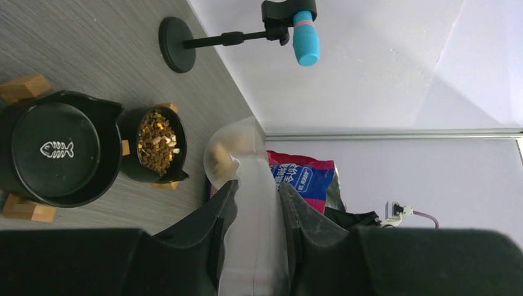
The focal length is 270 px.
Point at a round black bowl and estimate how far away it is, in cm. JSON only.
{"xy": [140, 172], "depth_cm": 40.1}
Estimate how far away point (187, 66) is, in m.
0.57
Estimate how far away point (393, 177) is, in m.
1.01
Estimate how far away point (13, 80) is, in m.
0.27
